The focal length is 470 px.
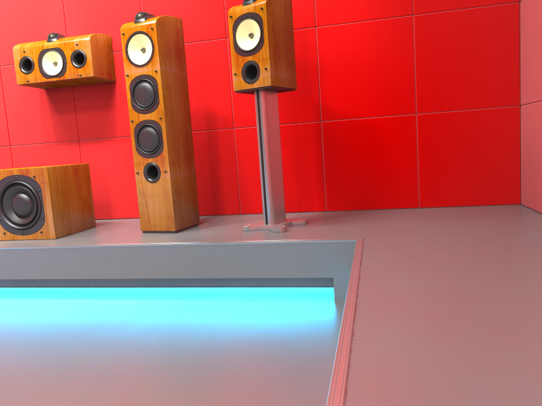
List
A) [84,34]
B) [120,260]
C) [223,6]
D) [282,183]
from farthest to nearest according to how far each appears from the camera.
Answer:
[84,34]
[223,6]
[282,183]
[120,260]

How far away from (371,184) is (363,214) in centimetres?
22

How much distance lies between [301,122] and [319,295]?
3.42 feet

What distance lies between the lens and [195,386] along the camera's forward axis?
127cm

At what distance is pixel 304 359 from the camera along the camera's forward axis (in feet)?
4.56

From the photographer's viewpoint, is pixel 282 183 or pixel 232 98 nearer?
pixel 282 183

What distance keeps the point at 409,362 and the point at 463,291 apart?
1.37ft

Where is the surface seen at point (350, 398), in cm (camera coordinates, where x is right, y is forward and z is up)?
(12, 70, -29)

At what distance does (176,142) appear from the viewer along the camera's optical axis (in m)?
2.27

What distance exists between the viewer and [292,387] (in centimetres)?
123

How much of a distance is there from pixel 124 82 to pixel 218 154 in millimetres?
718

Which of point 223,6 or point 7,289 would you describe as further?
point 223,6

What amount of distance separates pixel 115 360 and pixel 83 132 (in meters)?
1.82

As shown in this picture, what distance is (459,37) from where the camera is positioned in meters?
2.37

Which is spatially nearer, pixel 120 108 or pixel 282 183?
pixel 282 183

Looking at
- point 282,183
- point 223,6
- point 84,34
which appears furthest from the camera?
point 84,34

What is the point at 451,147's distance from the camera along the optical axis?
244 centimetres

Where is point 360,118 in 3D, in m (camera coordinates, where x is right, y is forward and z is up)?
(0.48, 2.53, 0.46)

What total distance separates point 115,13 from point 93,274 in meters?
1.57

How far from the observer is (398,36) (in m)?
2.43

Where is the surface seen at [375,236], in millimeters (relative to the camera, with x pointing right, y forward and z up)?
(417, 1874, -132)

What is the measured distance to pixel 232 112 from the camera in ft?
8.77

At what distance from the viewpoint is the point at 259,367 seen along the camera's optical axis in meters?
1.36
